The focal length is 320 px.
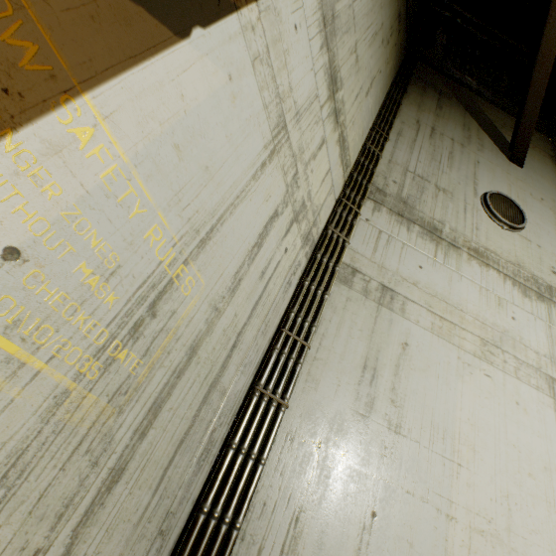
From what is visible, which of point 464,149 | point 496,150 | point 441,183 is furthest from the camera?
point 496,150

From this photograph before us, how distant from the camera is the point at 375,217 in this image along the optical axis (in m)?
4.14

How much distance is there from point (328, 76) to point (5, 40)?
3.05 m

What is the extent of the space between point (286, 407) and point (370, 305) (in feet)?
4.81

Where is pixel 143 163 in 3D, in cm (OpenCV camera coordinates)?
(-61, -52, 148)

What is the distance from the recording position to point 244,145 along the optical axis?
85.5 inches

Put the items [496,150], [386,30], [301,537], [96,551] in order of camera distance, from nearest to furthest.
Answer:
1. [96,551]
2. [301,537]
3. [386,30]
4. [496,150]

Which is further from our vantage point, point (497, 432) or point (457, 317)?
point (457, 317)

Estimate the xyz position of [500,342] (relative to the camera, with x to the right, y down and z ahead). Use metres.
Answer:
(2.62, 0.76, 3.65)

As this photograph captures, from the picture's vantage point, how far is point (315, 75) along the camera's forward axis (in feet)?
10.1

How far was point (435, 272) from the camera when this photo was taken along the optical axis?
3.94 meters

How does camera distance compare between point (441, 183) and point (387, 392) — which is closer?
point (387, 392)

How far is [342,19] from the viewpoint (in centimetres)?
359

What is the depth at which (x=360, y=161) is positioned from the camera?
14.8 feet

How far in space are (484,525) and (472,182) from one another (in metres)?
4.95

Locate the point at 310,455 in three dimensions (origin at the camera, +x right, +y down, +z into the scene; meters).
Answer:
(0.25, 1.38, 2.40)

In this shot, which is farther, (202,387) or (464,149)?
(464,149)

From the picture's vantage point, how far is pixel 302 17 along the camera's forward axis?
9.01 ft

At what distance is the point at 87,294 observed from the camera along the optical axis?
4.25ft

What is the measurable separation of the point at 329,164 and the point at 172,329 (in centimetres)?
275

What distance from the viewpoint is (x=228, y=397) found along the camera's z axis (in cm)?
226

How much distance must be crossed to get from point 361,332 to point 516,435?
1846 mm

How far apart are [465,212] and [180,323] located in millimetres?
4756
